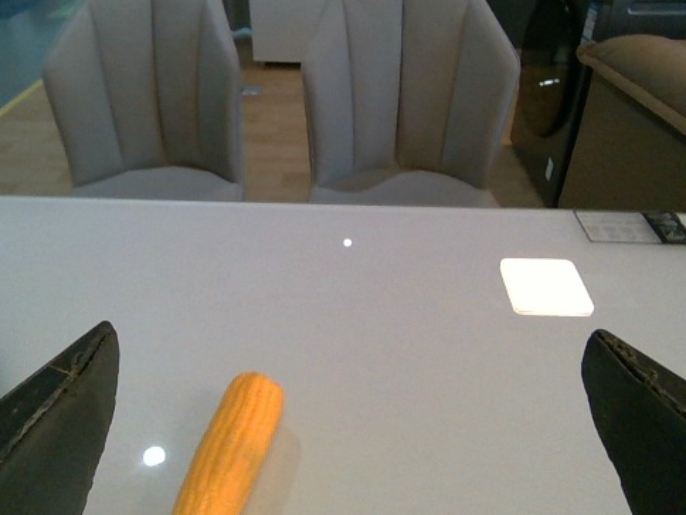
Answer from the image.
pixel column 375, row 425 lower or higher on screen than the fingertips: lower
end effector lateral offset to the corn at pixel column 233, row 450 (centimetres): left 6.1
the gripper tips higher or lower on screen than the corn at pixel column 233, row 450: higher
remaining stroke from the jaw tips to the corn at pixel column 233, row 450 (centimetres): 20.0
